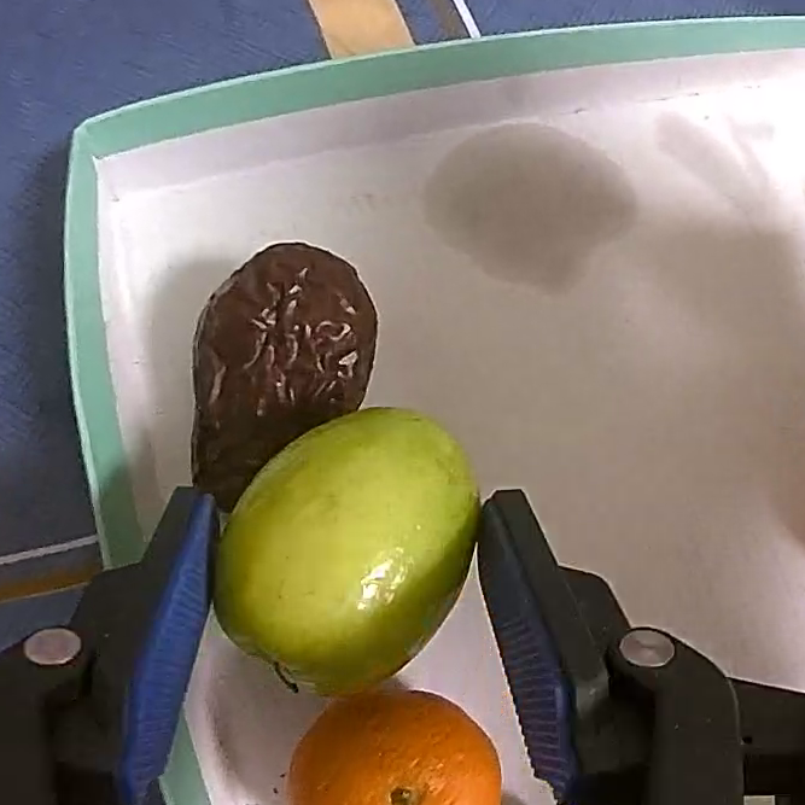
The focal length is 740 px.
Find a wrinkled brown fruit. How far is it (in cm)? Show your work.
Position in the image: (283, 345)
Opposite edges: (194, 420), (363, 286)
Size in the image = √((363 − 194)² + (420 − 286)²) = 216 px
Real size ≈ 4.3 cm
Depth = focal length × real size ÷ size in the image = 740 × 4.3 ÷ 216 = 14.7 cm
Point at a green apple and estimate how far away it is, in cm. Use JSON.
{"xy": [350, 542], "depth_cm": 10.0}
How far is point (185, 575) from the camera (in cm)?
9.3
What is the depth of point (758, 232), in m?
0.193
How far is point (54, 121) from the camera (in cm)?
19.8
